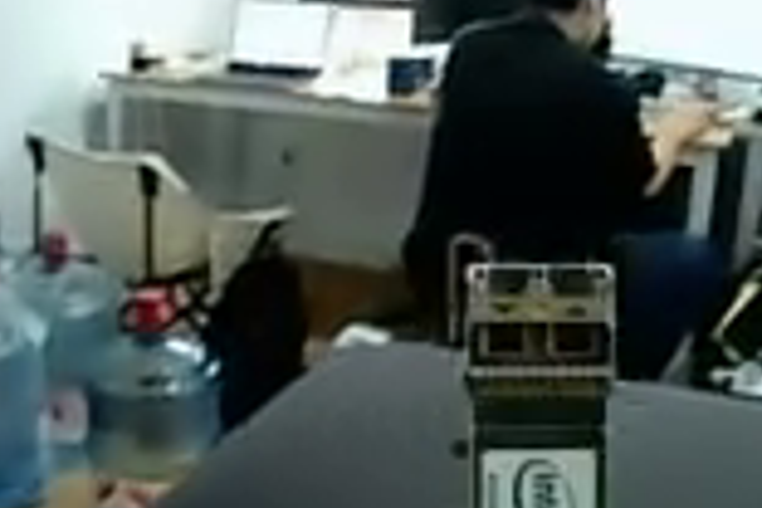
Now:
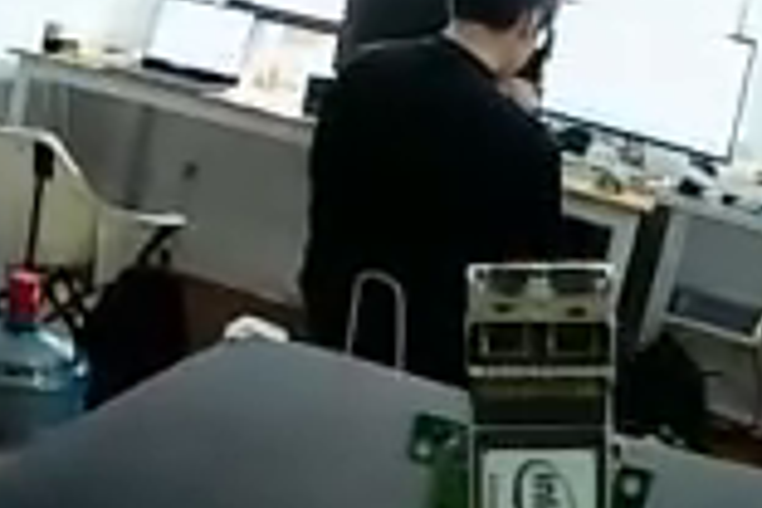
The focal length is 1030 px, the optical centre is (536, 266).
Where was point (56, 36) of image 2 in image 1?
[142, 55]
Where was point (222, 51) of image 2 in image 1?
[302, 44]
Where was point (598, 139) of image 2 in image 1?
[672, 78]
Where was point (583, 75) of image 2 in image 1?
[651, 18]
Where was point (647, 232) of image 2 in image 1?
[727, 165]
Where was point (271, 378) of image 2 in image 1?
[378, 380]
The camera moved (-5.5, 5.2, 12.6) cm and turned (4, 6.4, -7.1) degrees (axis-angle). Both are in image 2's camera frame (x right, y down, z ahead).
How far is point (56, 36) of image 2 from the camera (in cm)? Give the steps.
Match in image 1: (142, 55)
Lens distortion: too large to triangulate
Depth: about 262.9 cm
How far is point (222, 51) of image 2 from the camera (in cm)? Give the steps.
Match in image 1: (302, 44)
Lens distortion: too large to triangulate
Depth: about 269.2 cm
